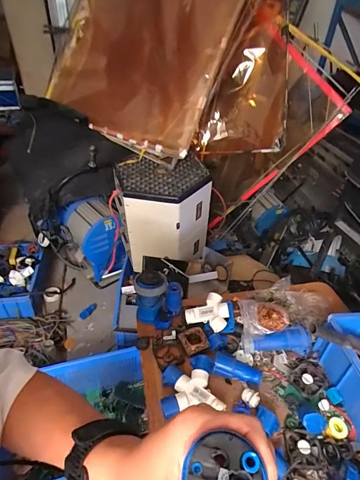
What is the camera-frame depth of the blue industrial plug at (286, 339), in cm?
93.5
